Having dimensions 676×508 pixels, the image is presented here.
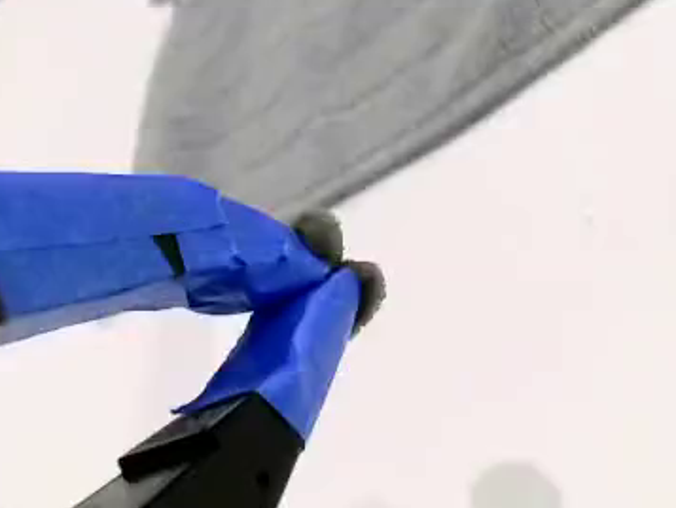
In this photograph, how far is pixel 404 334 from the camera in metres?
0.183

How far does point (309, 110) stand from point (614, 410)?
142 millimetres

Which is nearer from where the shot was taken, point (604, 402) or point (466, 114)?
point (604, 402)

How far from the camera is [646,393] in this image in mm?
134

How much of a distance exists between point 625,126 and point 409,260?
5.8 cm

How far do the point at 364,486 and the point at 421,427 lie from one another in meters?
0.018

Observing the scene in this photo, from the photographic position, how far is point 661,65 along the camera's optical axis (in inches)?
6.04

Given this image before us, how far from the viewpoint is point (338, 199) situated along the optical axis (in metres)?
0.223

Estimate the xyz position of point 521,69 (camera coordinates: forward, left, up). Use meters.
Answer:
(0.184, -0.040, 0.041)

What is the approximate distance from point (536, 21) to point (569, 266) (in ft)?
0.204

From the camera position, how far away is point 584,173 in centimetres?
15.9

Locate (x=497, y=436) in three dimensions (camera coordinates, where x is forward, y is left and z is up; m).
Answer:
(0.154, -0.028, -0.033)

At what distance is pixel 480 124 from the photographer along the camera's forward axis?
0.188 meters

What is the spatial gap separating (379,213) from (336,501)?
2.61 inches

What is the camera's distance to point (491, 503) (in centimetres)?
15.0

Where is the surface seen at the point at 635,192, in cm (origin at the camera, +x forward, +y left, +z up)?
(14.8, -5.3, 1.1)

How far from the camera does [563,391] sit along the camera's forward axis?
0.146 m

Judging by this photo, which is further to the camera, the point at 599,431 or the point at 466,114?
the point at 466,114

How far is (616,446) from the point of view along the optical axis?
135 mm
